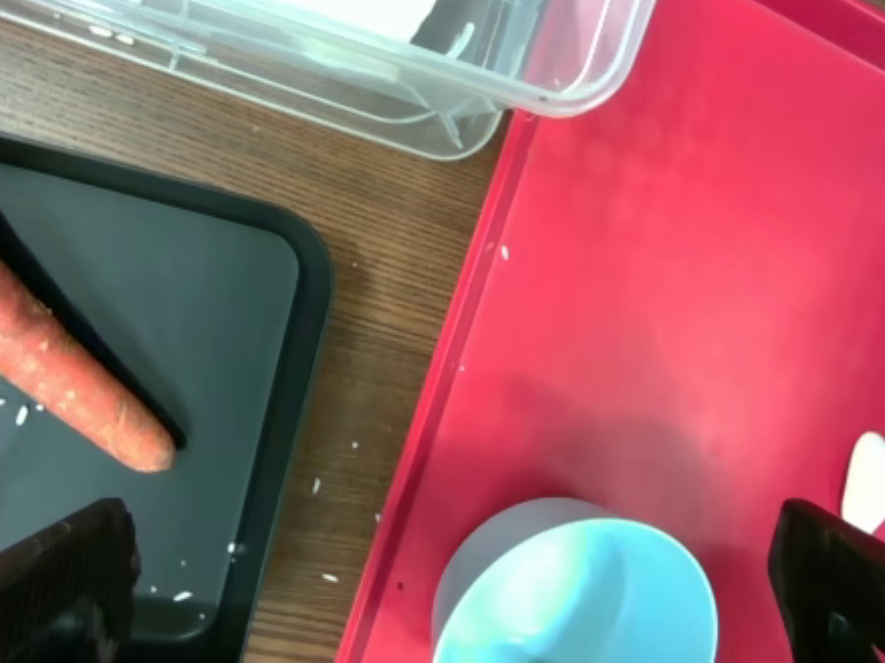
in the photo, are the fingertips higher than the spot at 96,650 yes
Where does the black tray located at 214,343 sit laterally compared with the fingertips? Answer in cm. 9.2 cm left
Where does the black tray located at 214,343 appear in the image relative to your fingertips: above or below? above
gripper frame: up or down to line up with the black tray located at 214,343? down
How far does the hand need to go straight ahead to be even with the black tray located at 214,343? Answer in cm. 14.5 cm
